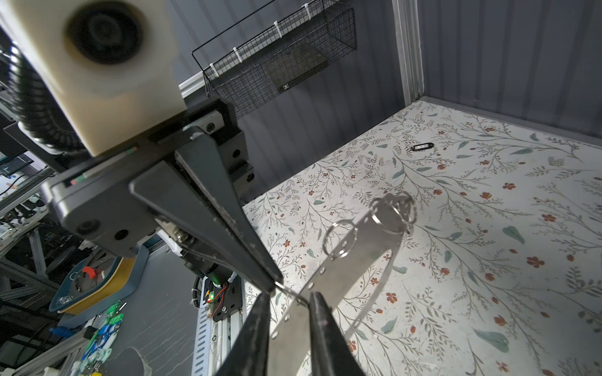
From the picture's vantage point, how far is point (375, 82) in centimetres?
72.5

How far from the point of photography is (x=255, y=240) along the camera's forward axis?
99 mm

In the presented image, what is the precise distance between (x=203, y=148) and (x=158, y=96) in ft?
0.109

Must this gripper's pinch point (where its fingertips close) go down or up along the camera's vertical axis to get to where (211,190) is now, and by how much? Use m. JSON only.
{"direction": "up", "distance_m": 0.047}

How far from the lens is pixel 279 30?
560 mm

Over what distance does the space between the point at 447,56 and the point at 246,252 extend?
777 mm

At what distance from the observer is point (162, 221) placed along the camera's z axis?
0.112 meters

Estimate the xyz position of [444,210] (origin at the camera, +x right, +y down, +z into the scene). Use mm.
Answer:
(302, 49, 410)

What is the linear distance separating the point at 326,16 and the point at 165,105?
2.050 ft

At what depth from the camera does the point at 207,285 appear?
0.547 meters

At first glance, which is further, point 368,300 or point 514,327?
point 368,300

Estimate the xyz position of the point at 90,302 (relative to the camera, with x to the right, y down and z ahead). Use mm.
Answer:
(-611, 343, 646)

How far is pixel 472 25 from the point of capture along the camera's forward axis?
50.0 cm

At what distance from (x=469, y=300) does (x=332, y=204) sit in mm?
311

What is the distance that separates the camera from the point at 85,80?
0.063 meters

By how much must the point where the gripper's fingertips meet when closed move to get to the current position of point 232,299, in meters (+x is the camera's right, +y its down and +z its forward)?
(-0.130, 0.196, 0.383)

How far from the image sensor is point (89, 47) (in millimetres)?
60

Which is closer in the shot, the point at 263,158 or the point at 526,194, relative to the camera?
the point at 526,194

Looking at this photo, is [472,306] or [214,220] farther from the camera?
[472,306]

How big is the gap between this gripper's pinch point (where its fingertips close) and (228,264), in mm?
43

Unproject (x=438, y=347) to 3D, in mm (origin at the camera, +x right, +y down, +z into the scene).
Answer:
(200, 208, 284)

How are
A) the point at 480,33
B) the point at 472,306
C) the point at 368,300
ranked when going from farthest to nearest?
the point at 480,33, the point at 368,300, the point at 472,306

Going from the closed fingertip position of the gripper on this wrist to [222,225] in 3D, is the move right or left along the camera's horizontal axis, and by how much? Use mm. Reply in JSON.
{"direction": "left", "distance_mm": 30}

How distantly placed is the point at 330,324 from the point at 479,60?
28.50 inches

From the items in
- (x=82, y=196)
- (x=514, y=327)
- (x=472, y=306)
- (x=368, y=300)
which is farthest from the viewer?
(x=368, y=300)

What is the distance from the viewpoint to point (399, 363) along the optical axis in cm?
29.0

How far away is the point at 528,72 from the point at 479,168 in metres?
0.222
